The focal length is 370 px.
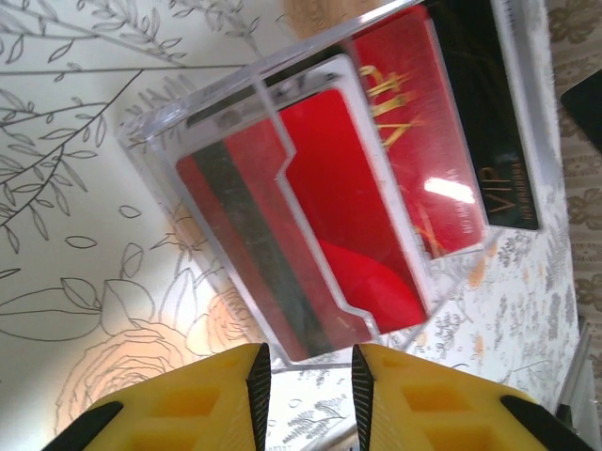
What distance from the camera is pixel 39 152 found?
0.094 m

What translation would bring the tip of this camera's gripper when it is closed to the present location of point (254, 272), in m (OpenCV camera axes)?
(-0.018, -0.019, 0.028)

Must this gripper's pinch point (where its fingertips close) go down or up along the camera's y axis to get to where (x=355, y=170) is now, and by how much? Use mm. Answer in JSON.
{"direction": "up", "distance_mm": 51}

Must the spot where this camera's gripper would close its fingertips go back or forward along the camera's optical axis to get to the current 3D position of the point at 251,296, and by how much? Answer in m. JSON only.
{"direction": "forward", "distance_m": 0.033}

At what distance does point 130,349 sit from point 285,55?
3.88 inches

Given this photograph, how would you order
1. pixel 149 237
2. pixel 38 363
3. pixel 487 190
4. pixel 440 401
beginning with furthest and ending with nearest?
pixel 487 190, pixel 149 237, pixel 38 363, pixel 440 401

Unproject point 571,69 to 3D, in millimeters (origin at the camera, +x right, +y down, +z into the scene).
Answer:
(393, -230, 534)

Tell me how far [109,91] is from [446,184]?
11.4 cm

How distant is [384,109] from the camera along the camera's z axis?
12.1 centimetres

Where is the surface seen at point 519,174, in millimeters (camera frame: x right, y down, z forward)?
(73, -18, 123)

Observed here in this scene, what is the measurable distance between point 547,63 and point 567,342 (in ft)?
1.252

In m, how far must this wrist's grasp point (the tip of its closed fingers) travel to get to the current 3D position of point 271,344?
0.054

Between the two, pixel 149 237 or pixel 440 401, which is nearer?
pixel 440 401

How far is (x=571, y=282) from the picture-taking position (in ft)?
1.759

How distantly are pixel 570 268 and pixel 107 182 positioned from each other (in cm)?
62.5

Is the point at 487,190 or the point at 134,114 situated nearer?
the point at 134,114

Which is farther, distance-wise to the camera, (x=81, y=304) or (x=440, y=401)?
(x=81, y=304)

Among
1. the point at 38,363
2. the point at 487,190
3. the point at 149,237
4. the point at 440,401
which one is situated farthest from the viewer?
the point at 487,190

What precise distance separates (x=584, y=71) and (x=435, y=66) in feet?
1.879

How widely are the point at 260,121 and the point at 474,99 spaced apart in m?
0.071

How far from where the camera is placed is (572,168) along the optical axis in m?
0.564

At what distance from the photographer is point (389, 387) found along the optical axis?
0.067m

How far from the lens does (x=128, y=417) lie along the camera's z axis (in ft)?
0.193

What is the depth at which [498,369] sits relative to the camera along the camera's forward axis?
0.320m

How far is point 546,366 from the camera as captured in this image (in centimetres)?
43.0

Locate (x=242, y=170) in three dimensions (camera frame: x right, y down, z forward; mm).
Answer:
(-18, -16, 107)

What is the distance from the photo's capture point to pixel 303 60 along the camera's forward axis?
103mm
